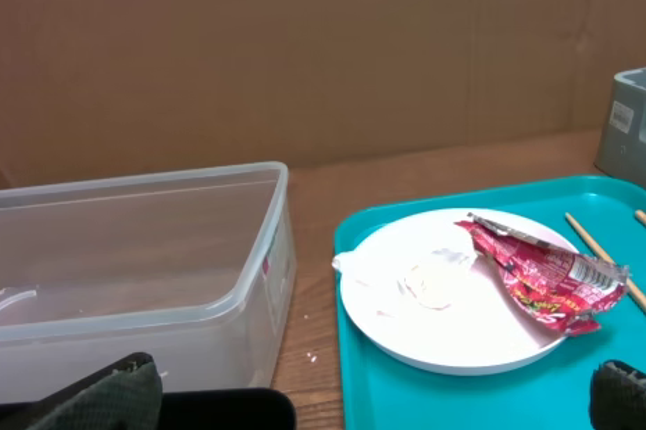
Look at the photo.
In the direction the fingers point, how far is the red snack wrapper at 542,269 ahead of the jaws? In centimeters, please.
20.3 centimeters or so.
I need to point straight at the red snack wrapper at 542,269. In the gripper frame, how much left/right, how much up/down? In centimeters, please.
Move the gripper 11.8 centimeters right and 10.3 centimeters down.
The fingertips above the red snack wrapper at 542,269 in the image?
No.
